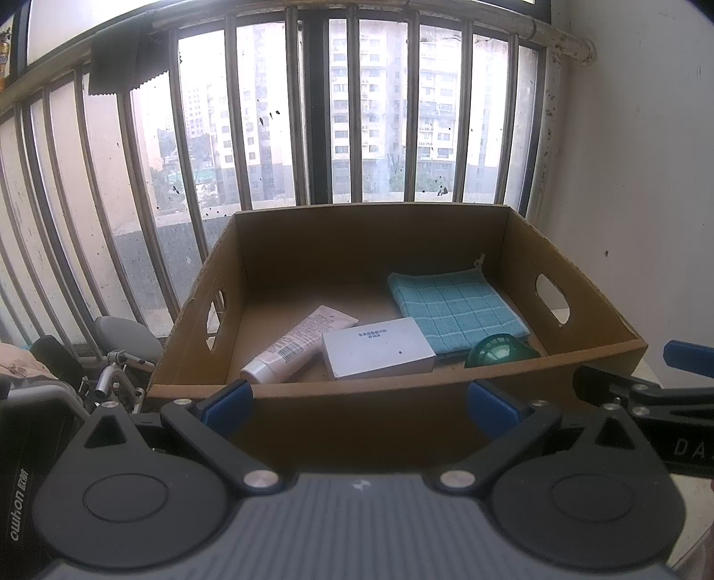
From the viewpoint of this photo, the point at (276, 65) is 582 millimeters away.
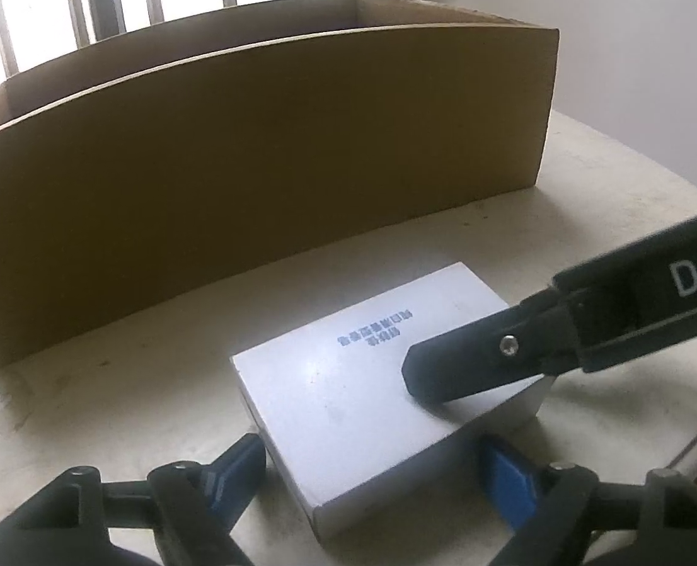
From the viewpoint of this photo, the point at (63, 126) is 166 millimeters away.
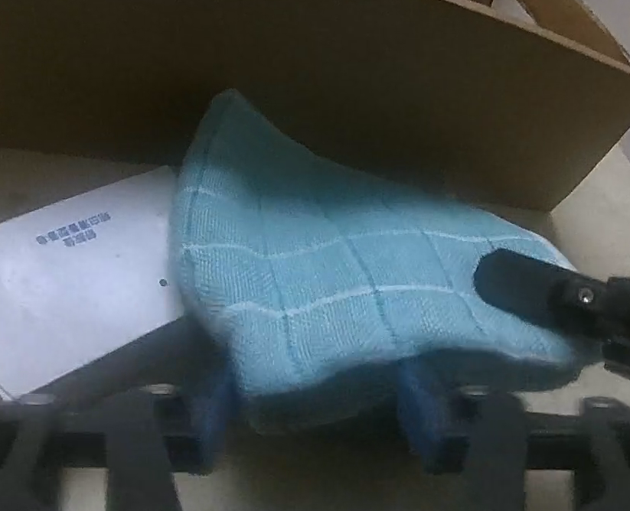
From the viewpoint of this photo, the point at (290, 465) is 200 millimeters away.
